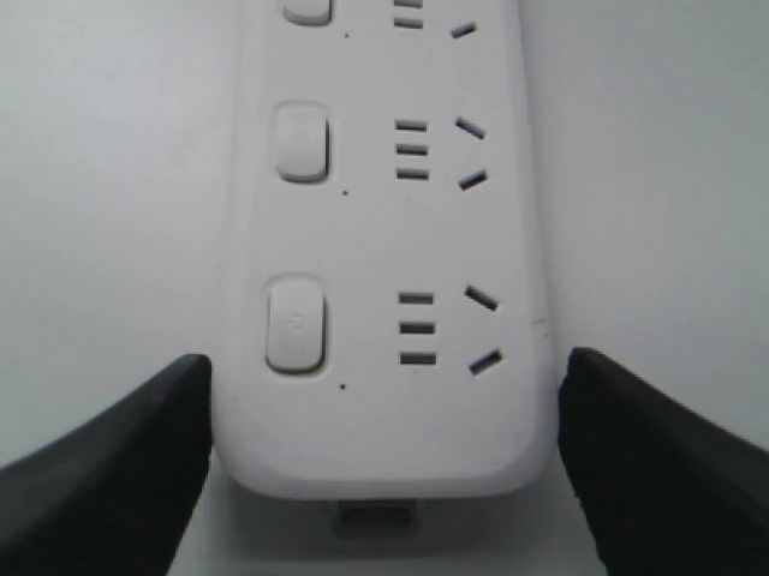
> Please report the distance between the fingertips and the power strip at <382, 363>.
Looks like 12 millimeters.
